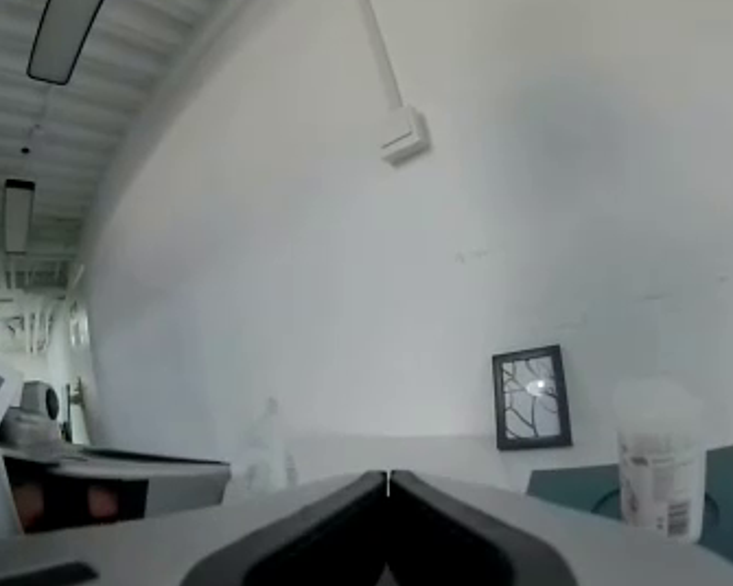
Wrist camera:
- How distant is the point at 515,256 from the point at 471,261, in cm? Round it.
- Around 7cm, point to point.
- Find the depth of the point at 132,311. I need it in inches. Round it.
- I'd say 60in.
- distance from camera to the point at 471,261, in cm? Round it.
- It's about 54cm away.
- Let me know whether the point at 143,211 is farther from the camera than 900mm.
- yep
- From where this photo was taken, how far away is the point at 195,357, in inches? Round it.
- Close to 43in.
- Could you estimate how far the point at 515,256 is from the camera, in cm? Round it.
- I'd say 50cm.
